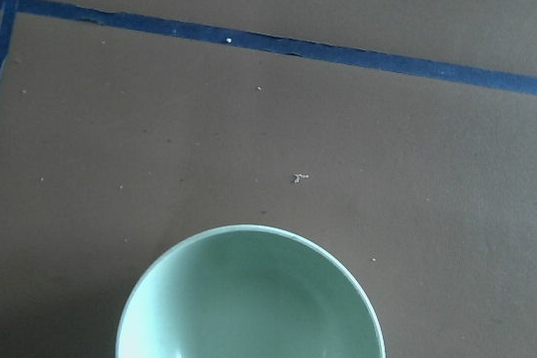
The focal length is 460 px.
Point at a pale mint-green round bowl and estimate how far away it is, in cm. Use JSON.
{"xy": [251, 349], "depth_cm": 27.2}
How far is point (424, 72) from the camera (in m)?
0.270
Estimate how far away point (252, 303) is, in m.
0.271
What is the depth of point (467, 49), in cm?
26.7
